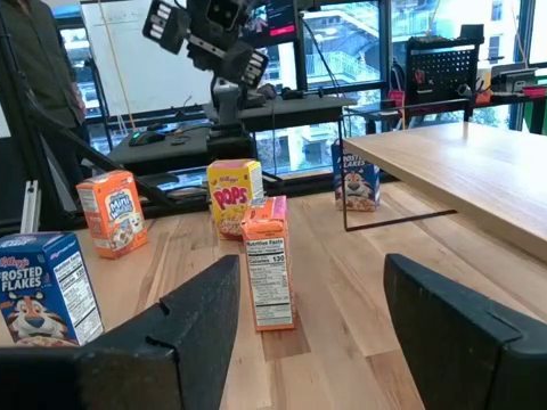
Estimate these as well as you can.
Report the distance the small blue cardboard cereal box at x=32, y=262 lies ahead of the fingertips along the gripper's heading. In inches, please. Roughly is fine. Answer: about 8 inches
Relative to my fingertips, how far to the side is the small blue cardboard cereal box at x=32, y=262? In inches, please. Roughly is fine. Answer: left 9 inches
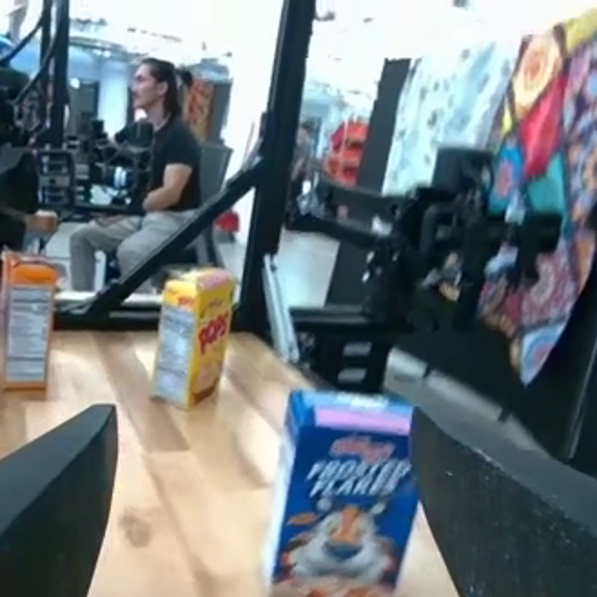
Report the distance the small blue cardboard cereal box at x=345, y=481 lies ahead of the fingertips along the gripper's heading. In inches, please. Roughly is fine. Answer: about 7 inches
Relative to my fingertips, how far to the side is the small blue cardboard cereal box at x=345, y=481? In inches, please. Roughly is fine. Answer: right 2 inches
